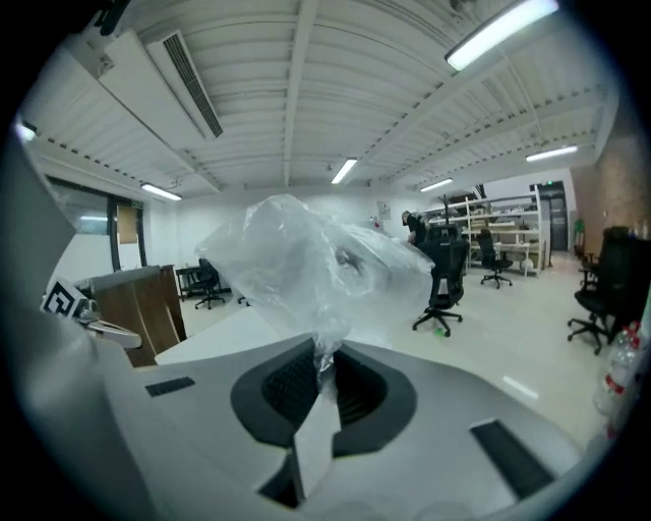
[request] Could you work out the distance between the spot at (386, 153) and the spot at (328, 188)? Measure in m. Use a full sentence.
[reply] A string stretched from the spot at (386, 153) to the spot at (328, 188) would measure 1.79 meters.
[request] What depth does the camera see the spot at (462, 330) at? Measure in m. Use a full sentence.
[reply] The picture puts the spot at (462, 330) at a depth of 1.24 meters.
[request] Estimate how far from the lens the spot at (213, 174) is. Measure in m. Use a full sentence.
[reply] The distance from the camera to the spot at (213, 174) is 2.67 meters.
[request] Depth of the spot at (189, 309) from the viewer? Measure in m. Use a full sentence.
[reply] The depth at the spot at (189, 309) is 2.45 meters.
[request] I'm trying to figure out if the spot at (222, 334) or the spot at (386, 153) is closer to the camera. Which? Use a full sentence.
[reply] Looking at the spot at (222, 334) and the spot at (386, 153), the camera sits closer to the spot at (222, 334).
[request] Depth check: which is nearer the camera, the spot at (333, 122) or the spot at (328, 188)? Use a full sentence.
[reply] Weighing the spot at (333, 122) against the spot at (328, 188) for camera distance, the nearer is the spot at (333, 122).
